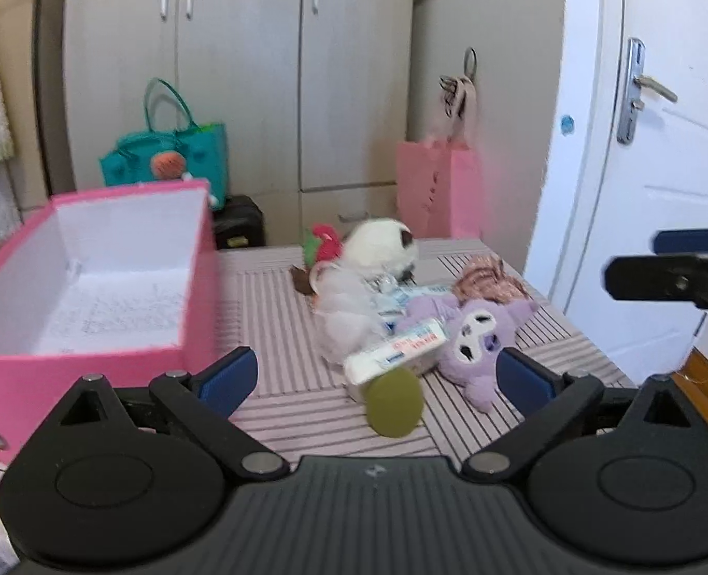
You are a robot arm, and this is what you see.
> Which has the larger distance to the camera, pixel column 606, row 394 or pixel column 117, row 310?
pixel column 117, row 310
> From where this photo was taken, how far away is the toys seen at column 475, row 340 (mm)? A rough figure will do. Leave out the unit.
298
